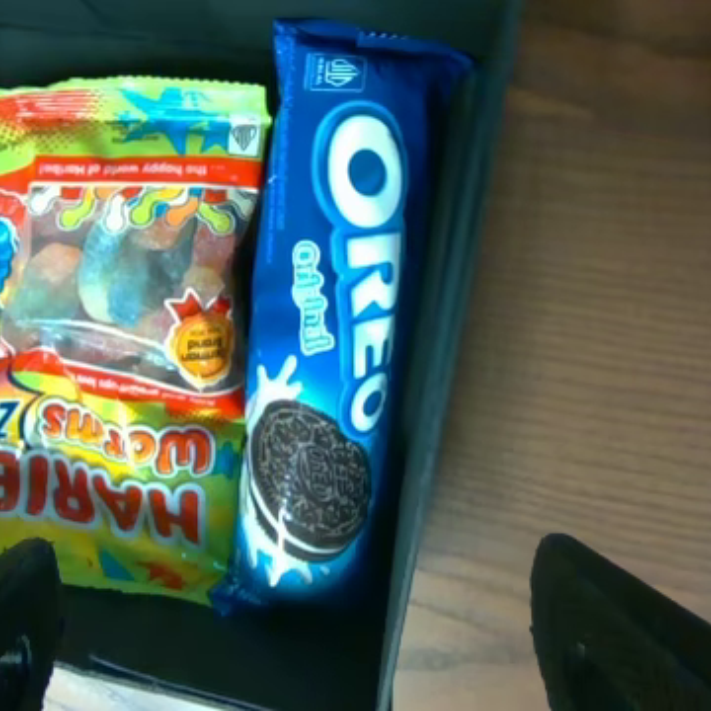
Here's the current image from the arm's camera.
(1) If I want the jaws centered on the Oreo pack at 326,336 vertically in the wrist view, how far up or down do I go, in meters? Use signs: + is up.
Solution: +0.001
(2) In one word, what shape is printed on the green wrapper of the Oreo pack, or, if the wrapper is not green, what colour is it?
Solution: Blue
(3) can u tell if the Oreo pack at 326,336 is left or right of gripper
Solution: right
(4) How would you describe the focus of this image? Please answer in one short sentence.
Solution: The image is slightly soft, but the large lettering on the packaging remains legible.
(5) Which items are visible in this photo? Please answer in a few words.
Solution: Oreo pack, Haribo bag, dark box, wooden surface, black gripper fingers
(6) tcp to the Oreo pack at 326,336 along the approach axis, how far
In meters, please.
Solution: 0.093
